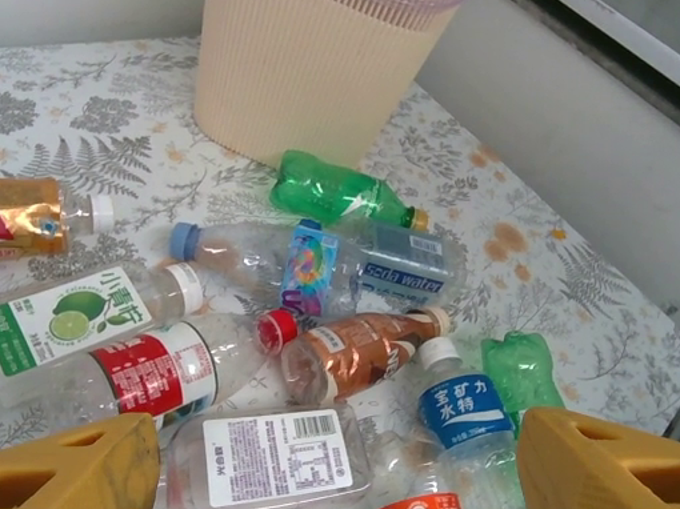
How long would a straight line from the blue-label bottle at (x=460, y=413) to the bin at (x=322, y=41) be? 0.317 m
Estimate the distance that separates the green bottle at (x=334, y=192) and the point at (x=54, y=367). 0.283 m
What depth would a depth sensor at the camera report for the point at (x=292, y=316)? 0.411 m
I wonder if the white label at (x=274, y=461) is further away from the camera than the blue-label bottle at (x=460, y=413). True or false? false
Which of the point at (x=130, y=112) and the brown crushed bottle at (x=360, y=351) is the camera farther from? the point at (x=130, y=112)
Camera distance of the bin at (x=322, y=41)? 0.436 m
